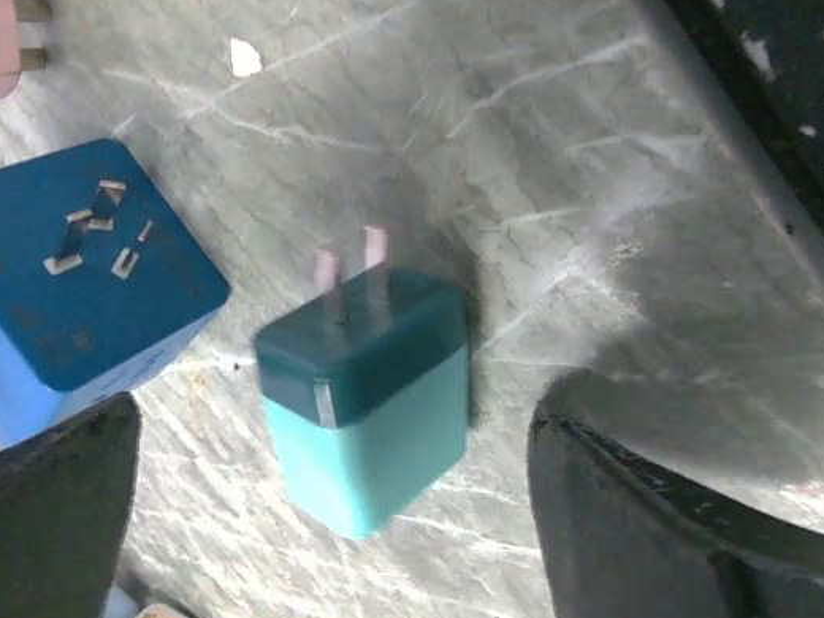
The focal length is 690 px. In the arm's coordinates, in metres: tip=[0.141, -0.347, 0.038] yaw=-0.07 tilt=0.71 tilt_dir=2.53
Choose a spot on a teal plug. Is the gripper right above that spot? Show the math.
Teal plug: at (365, 404)
Going straight down, the gripper lands at: (334, 409)
Error right in the image ~ 0.014 m
Error up in the image ~ 0.012 m
Image right, in the arm's axes = (cos(yaw), sin(yaw)) = (cos(-0.07), sin(-0.07)) = (0.998, -0.070)
Image up, in the arm's axes = (-sin(yaw), cos(yaw)) = (0.070, 0.998)
Move = error right * image right + error up * image up = 0.014 * (0.998, -0.070) + 0.012 * (0.070, 0.998) = (0.015, 0.011) m
Target = tip + move = (0.141, -0.347) + (0.015, 0.011) = (0.156, -0.336) m
Distance to move = sqrt(0.015**2 + 0.011**2) = 0.019 m
Lined up (within 0.02 m)? 0.019 < 0.02, so yes
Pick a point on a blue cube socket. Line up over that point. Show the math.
Blue cube socket: at (59, 284)
Going straight down, the gripper lands at: (334, 409)
Error right in the image ~ -0.074 m
Error up in the image ~ 0.014 m
Image right, in the arm's axes = (cos(yaw), sin(yaw)) = (cos(-0.07), sin(-0.07)) = (0.998, -0.070)
Image up, in the arm's axes = (-sin(yaw), cos(yaw)) = (0.070, 0.998)
Move = error right * image right + error up * image up = -0.074 * (0.998, -0.070) + 0.014 * (0.070, 0.998) = (-0.073, 0.019) m
Target = tip + move = (0.141, -0.347) + (-0.073, 0.019) = (0.068, -0.328) m
Distance to move = sqrt((-0.073)**2 + 0.019**2) = 0.075 m
Lined up to begin with (within 0.02 m)? 0.075 >= 0.02, so no
